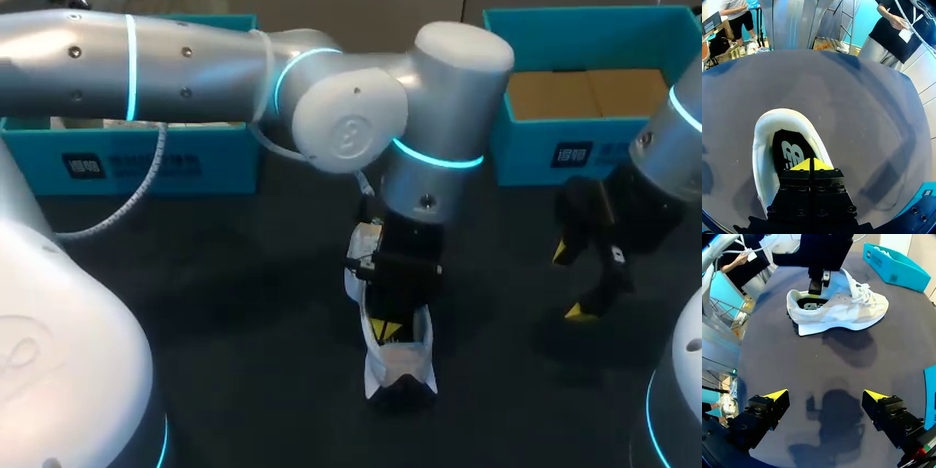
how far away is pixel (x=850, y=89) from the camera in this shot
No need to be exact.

26 cm

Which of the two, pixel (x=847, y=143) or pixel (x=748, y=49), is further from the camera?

pixel (x=748, y=49)

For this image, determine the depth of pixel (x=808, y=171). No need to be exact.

8 cm

